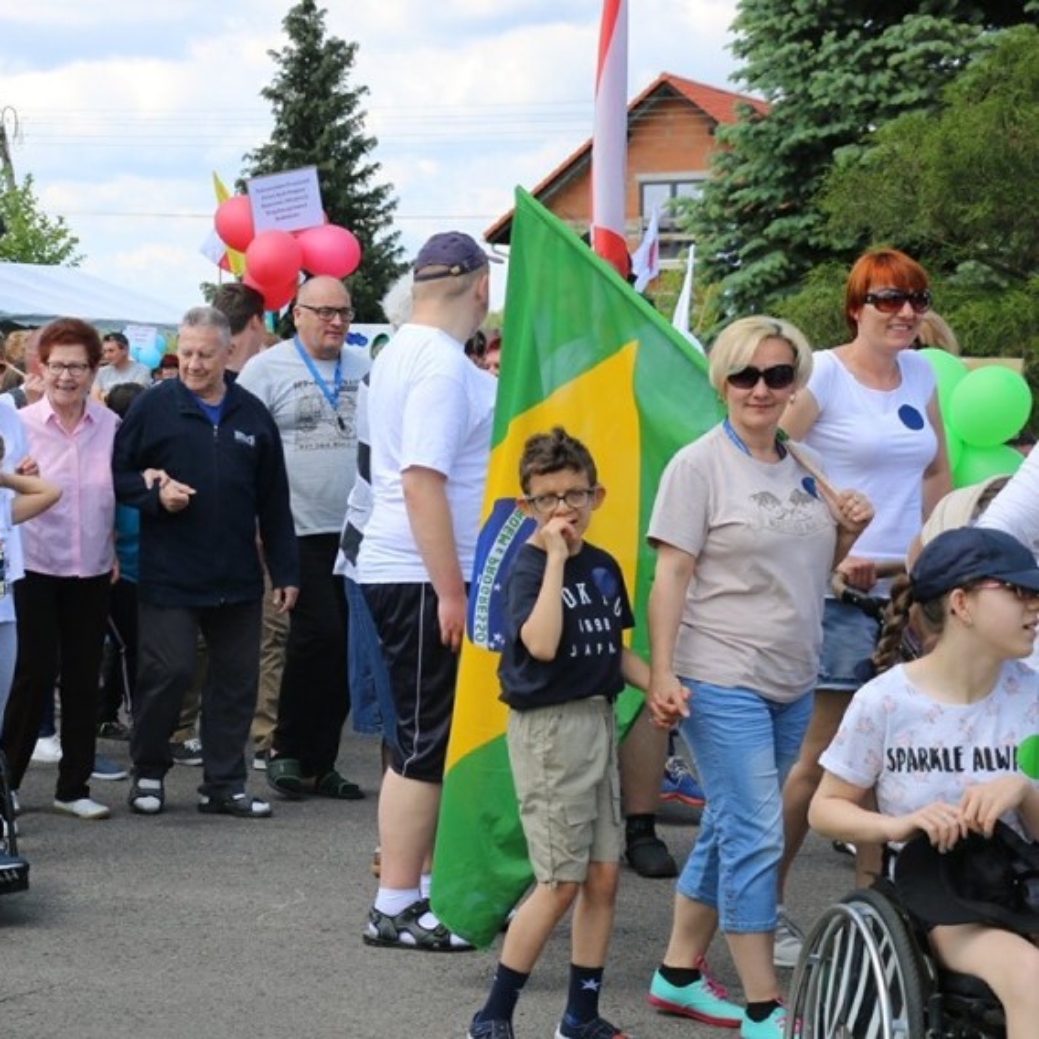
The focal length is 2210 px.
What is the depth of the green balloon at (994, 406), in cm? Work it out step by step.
Endpoints: (944, 411), (1031, 411)
Actual size ≈ 30.1 cm
Apparent size = 1031 − 944 = 87 px
Depth = focal length × actual size / apparent size = 2210 × 30.1 / 87 = 764.6 cm
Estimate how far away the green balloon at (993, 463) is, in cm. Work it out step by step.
Endpoints: (952, 472), (1024, 454)
Actual size ≈ 26.1 cm
Apparent size = √((1024 − 952)² + (472 − 454)²) = 74 px
Depth = focal length × actual size / apparent size = 2210 × 26.1 / 74 = 779.5 cm
